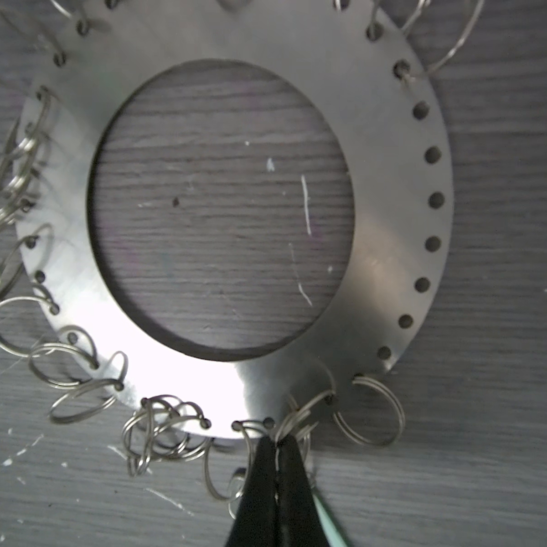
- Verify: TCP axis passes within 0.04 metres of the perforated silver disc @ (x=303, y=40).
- No
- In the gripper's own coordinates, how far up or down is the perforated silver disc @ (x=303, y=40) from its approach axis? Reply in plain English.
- The up/down move of the end effector in its own frame that lines it up with the perforated silver disc @ (x=303, y=40) is 104 millimetres up.
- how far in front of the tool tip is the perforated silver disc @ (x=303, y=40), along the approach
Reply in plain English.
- Projected onto the approach axis, the distance from the fingertips to the perforated silver disc @ (x=303, y=40) comes to 42 millimetres.
